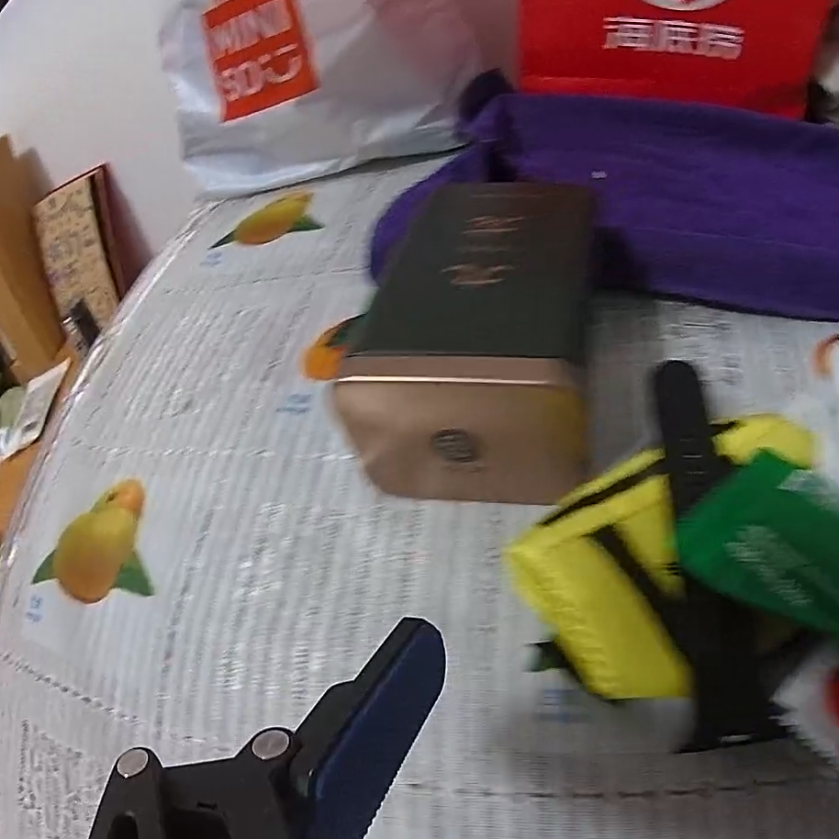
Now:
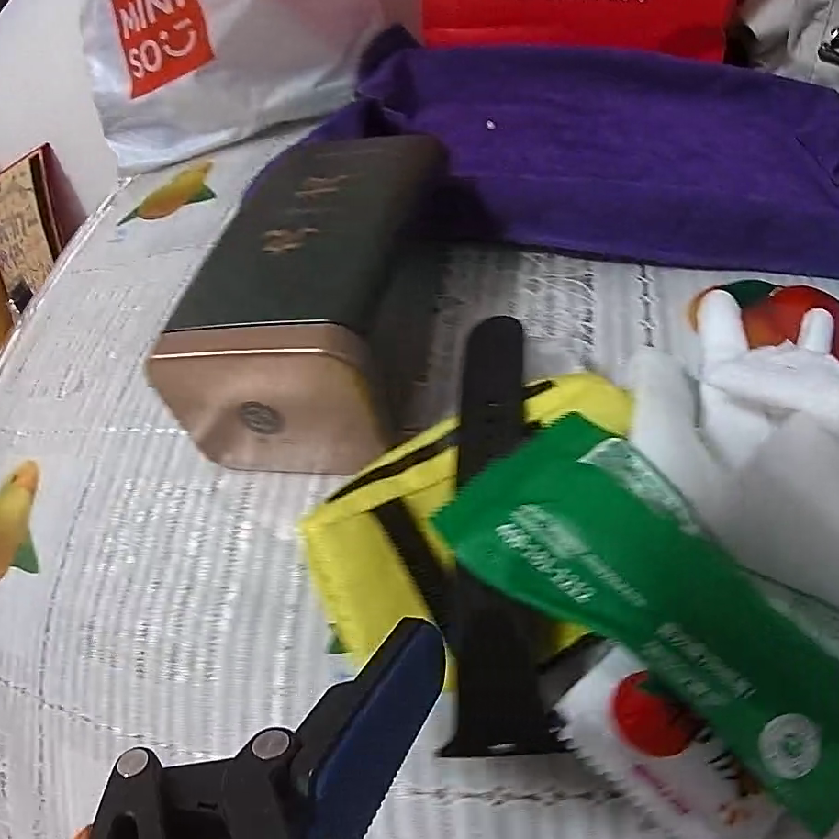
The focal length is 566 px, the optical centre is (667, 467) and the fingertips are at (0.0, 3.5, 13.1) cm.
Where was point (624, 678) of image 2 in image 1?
[835, 668]
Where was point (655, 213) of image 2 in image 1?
[786, 269]
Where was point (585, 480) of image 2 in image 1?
[789, 504]
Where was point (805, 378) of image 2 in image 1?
out of view
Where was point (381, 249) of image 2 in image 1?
[574, 290]
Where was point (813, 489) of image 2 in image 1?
out of view
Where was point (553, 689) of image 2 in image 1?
[771, 683]
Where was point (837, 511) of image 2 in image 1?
out of view
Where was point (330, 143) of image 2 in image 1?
[462, 184]
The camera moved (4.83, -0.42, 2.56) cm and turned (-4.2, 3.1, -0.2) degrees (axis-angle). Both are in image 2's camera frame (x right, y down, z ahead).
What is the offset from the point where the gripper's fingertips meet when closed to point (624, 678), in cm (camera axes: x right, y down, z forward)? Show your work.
Same point in image 1: (835, 668)
Lens distortion: too large to triangulate
Estimated depth ≈ 12.7 cm
Right of the camera ≈ -1.0 cm
Down from the camera ≈ 5.0 cm
From the fingertips = (right, down, depth) - fingertips = (-1.0, 5.0, 12.7) - (0.0, 3.5, 13.1) = (-1.0, 1.5, -0.4) cm
Between the fingers? maybe
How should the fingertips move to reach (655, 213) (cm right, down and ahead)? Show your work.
Same point in image 1: (786, 269)
Lens distortion: too large to triangulate
Estimated depth ≈ 22.7 cm
Right of the camera ≈ -0.5 cm
Down from the camera ≈ -11.0 cm
From the fingertips = (right, down, depth) - fingertips = (-0.5, -11.0, 22.7) - (0.0, 3.5, 13.1) = (-0.5, -14.5, 9.6) cm
Between the fingers? no
